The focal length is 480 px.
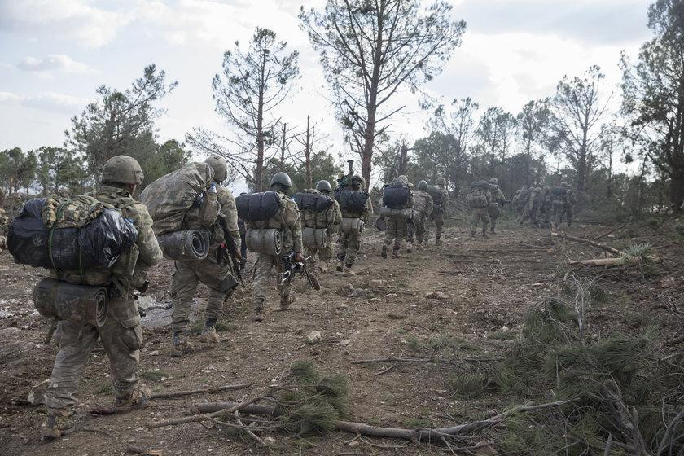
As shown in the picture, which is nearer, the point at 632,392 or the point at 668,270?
the point at 632,392

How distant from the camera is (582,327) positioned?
143 inches

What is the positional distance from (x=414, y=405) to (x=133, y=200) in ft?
8.42

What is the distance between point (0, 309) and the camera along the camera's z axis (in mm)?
6633

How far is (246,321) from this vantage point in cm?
620

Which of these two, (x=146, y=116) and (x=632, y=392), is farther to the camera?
(x=146, y=116)

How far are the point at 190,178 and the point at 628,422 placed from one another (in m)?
3.98

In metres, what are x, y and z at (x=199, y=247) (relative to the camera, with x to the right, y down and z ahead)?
(-1.43, 0.20, 4.83)

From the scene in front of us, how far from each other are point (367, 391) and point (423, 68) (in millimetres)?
13713

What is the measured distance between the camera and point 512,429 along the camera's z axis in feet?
9.56

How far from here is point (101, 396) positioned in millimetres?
3830

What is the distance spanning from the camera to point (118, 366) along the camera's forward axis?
11.3ft

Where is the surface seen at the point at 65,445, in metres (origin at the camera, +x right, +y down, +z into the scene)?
(-1.72, 1.36, 3.00)

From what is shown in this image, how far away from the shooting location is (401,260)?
37.7 ft

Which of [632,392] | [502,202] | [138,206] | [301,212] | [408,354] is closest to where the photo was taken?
[632,392]

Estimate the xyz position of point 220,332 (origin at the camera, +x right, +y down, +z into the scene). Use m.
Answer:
(-1.44, 1.24, 5.69)

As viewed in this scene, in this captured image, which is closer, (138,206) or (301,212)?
(138,206)

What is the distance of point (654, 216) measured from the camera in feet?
52.1

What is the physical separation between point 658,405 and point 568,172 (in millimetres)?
36287

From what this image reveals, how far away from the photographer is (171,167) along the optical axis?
859 inches

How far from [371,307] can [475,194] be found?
972 cm

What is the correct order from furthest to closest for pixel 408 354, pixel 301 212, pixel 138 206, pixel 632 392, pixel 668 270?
pixel 301 212, pixel 668 270, pixel 408 354, pixel 138 206, pixel 632 392

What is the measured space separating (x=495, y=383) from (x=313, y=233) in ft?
17.0
